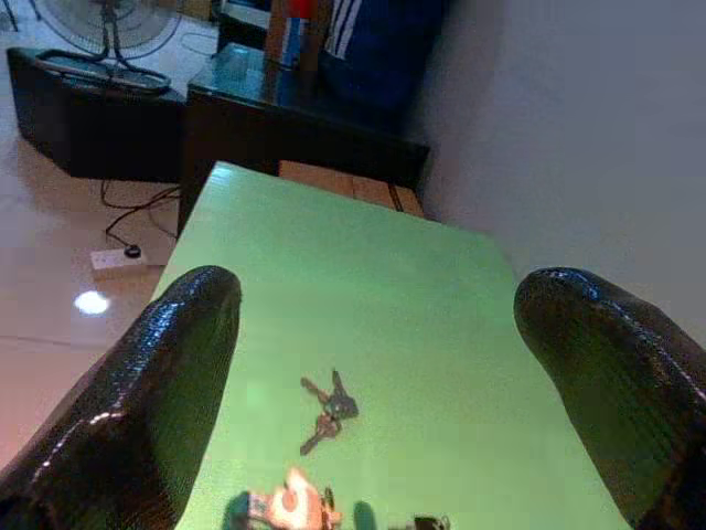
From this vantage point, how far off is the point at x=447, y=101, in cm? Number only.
96.3

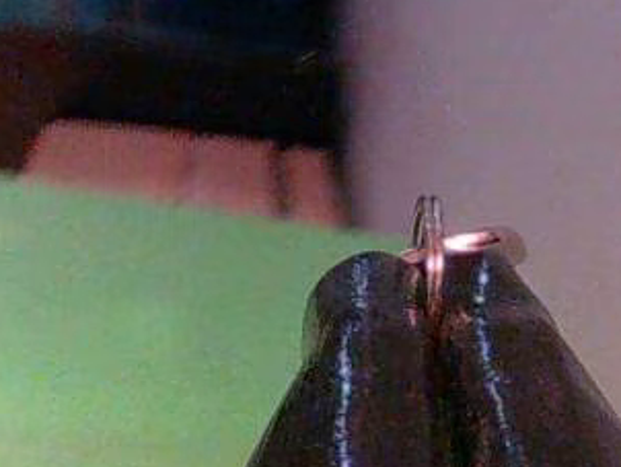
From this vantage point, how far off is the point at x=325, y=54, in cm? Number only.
94.1

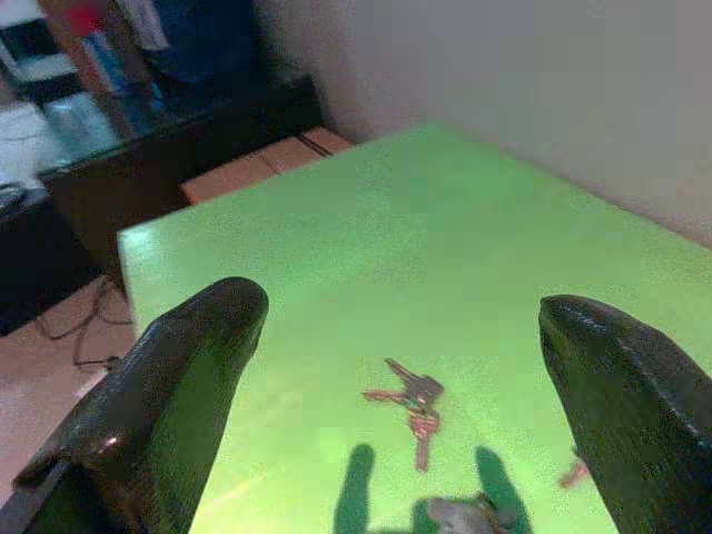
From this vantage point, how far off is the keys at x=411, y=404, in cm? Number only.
31.2

